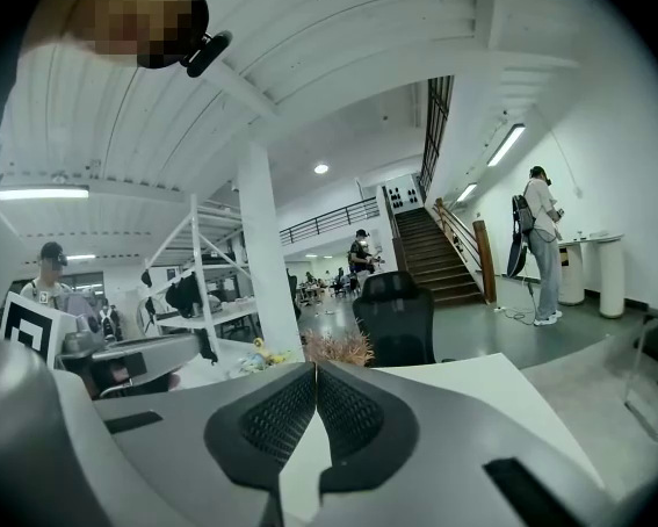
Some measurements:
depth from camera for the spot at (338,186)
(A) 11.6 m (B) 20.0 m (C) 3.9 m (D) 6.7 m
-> (D) 6.7 m
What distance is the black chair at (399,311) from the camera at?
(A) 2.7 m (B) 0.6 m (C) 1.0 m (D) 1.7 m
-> (C) 1.0 m
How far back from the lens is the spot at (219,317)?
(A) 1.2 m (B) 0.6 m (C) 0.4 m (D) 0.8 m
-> (A) 1.2 m
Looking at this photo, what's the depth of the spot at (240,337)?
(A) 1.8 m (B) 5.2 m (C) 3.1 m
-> (C) 3.1 m
